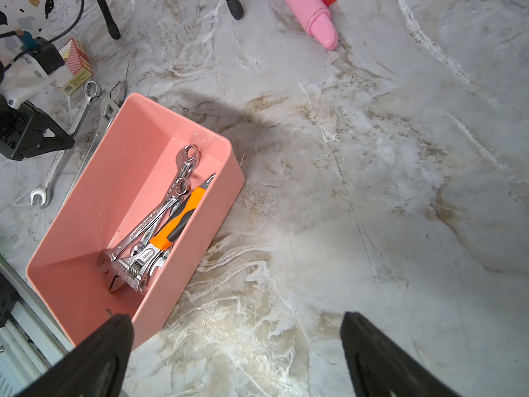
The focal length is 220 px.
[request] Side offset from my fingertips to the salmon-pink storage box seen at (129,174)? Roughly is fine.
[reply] Left 6 inches
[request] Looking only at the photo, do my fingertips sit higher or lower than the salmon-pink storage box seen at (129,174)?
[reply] Lower
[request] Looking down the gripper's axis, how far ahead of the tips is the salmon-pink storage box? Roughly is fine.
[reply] Roughly 9 inches
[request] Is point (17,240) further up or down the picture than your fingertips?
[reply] Up
